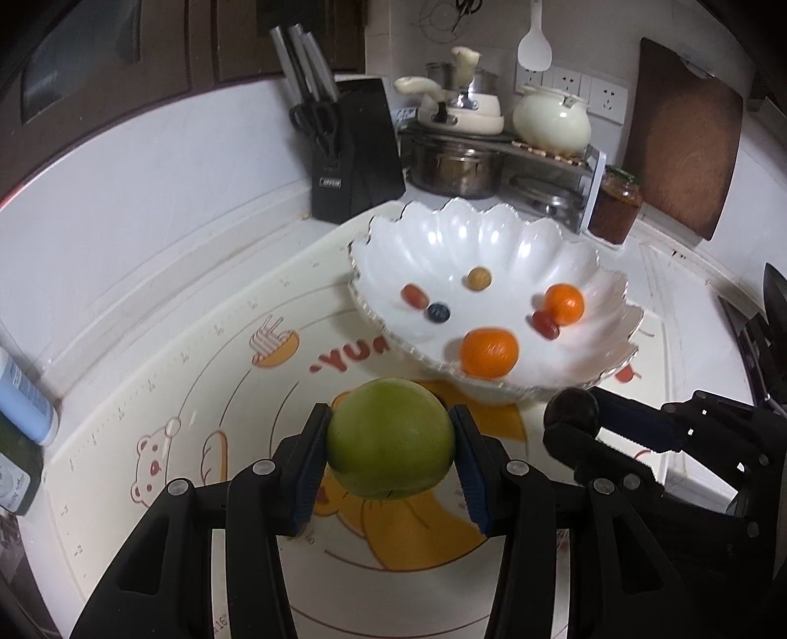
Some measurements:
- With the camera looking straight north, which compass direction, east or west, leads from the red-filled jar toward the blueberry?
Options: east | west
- west
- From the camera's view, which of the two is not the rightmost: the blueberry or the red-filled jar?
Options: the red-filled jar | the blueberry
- the blueberry
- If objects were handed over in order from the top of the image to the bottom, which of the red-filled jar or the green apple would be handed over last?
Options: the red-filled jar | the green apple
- the green apple
